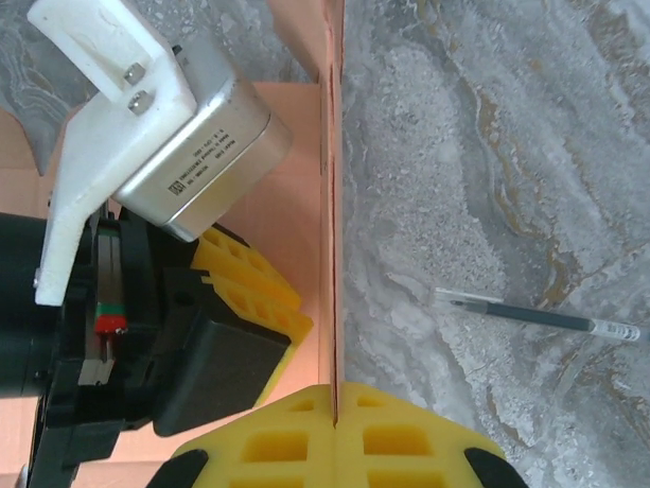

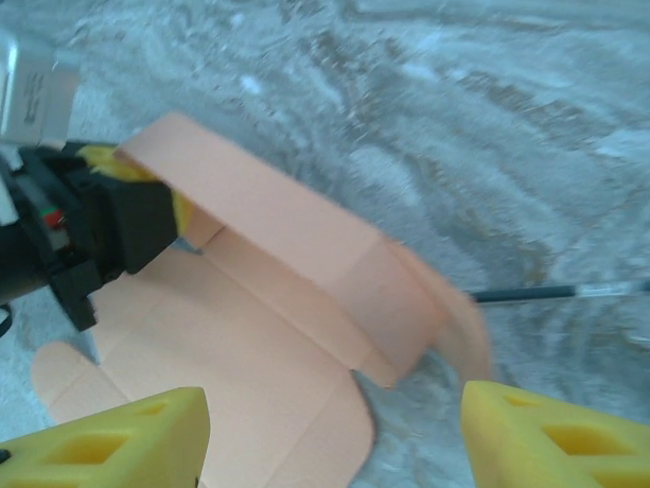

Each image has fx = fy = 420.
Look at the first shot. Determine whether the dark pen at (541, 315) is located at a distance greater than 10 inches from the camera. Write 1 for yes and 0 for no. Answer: 0
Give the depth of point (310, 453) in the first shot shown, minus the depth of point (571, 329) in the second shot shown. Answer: -6.9 inches
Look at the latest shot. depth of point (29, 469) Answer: 2.4 inches
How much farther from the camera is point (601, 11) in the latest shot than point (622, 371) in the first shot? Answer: 5.3 inches
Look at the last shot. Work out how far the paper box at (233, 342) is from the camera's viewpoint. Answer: 10.6 inches
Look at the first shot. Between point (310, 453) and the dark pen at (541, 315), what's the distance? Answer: 7.6 inches
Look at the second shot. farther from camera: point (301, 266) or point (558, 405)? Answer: point (301, 266)
